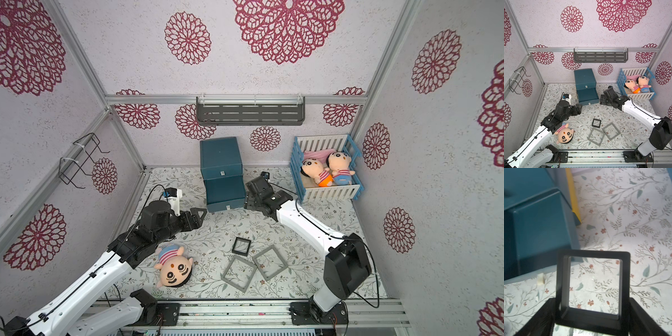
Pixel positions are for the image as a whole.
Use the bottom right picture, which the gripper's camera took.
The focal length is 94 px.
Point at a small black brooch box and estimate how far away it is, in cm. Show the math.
Position in the image: (594, 255)
Edges: (556, 291), (629, 294)
Span in the image = √((629 - 556)² + (294 - 291)²) = 73 px
Real span ≈ 6.9 cm
Depth = focal length × real span / span in the image = 94 × 6.9 / 73 = 8.9 cm
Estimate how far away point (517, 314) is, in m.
0.309
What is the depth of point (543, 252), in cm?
24.2
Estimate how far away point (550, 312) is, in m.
0.080
